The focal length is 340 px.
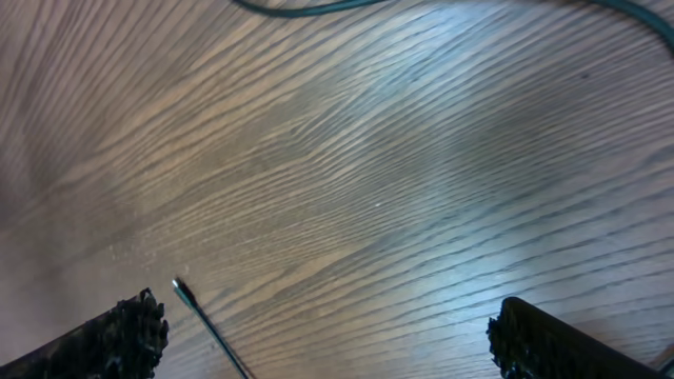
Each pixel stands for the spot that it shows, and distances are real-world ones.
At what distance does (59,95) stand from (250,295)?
9.57 inches

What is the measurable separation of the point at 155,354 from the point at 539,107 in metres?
0.192

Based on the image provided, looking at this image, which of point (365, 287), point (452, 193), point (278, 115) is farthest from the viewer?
point (365, 287)

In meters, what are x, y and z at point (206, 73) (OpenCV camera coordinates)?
(-0.088, -0.079, 0.236)

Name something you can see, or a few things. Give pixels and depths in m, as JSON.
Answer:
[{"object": "connector", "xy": [180, 286], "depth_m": 0.322}]

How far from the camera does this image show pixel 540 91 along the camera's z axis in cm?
16.9

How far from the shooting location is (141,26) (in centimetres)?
24.2

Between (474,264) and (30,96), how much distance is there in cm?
40.4

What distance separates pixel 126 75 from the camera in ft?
0.860

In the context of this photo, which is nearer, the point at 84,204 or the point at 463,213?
the point at 463,213

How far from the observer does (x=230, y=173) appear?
25.7cm

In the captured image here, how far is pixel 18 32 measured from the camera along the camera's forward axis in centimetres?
29.0

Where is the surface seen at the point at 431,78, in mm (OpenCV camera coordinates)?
(53, -60, 185)

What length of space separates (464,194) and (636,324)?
0.387 ft

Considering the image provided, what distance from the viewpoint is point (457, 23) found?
0.565ft

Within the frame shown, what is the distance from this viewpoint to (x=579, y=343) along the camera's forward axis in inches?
2.60

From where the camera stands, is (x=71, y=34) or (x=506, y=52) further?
(x=71, y=34)

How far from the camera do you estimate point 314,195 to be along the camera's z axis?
23.6cm
